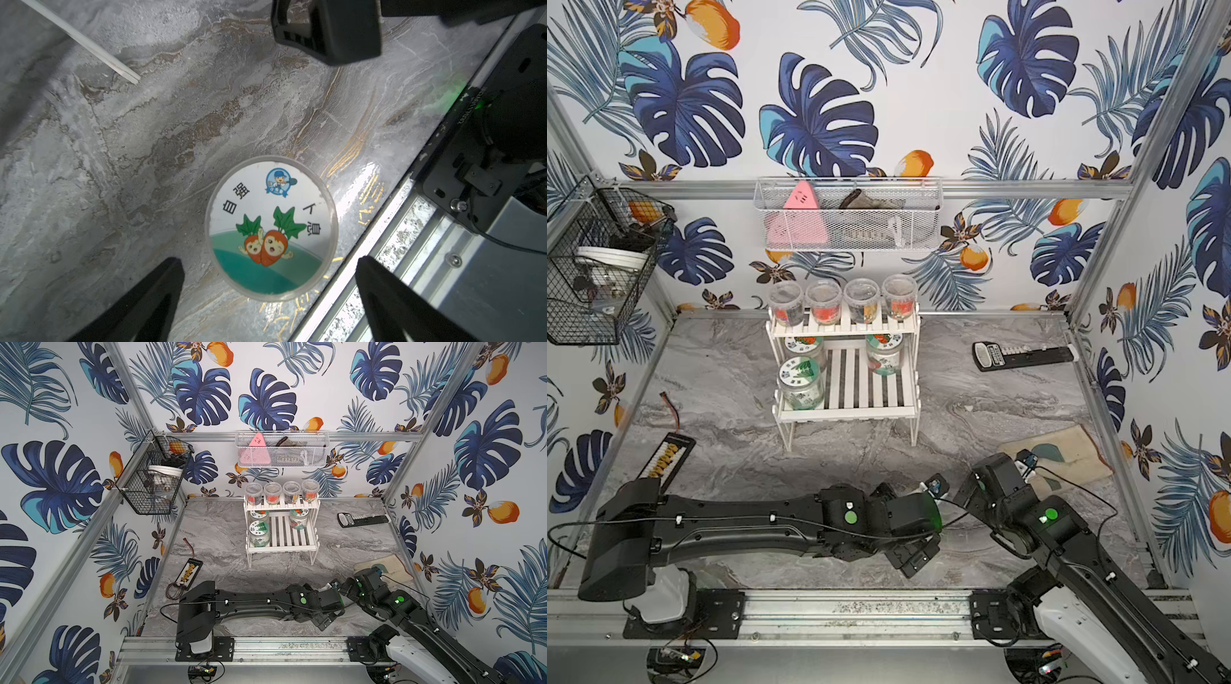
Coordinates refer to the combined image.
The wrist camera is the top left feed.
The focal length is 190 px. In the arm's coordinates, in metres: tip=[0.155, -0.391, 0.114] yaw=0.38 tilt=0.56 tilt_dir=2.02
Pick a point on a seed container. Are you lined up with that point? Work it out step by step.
Seed container: at (271, 228)
Going straight down, the gripper lands at: (271, 253)
Gap right in the image ≈ 0.000 m
Gap up in the image ≈ 0.014 m
Image right, in the arm's axes = (cos(yaw), sin(yaw)) = (cos(0.38), sin(0.38)) = (0.929, 0.371)
Image up, in the arm's axes = (-sin(yaw), cos(yaw)) = (-0.371, 0.929)
Move = gap right · image right + gap up · image up = 0.000 · (0.929, 0.371) + 0.014 · (-0.371, 0.929) = (-0.005, 0.013) m
New position = tip + move = (0.155, -0.391) + (-0.005, 0.013) = (0.150, -0.378) m
Length of the move = √((-0.005)² + 0.013²) = 0.014 m
Lined up (within 0.02 m)? 0.014 < 0.02, so yes
